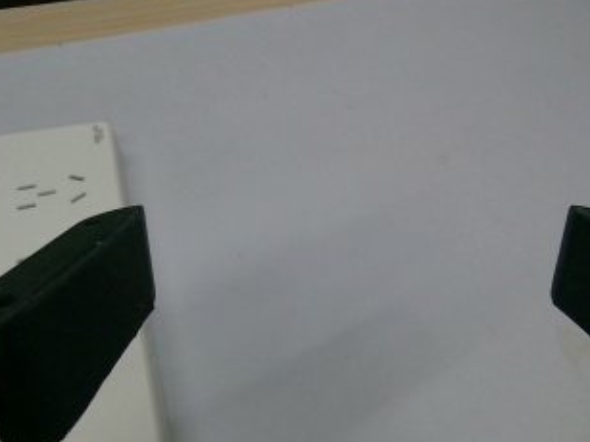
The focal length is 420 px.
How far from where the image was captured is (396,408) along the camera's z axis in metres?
0.19

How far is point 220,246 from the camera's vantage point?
0.772 ft

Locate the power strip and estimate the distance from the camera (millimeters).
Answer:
(24, 193), 216 millimeters

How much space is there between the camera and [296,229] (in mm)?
246

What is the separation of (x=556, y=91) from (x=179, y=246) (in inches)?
13.46

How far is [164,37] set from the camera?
1.102ft

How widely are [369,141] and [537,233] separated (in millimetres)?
127

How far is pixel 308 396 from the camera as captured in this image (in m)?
0.19

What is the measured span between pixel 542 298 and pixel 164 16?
356 millimetres

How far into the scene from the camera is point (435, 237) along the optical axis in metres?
0.25

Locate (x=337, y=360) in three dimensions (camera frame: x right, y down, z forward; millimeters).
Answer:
(21, 69, 205)

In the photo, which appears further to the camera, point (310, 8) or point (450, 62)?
point (310, 8)

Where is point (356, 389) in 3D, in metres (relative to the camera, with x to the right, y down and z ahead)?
(0.029, 0.080, 0.198)

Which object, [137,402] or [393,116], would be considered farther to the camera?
[393,116]

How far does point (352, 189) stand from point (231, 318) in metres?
0.11

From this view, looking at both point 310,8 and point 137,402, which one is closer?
point 137,402

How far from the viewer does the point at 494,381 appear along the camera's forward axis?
0.20 meters

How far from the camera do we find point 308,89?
31.7 cm
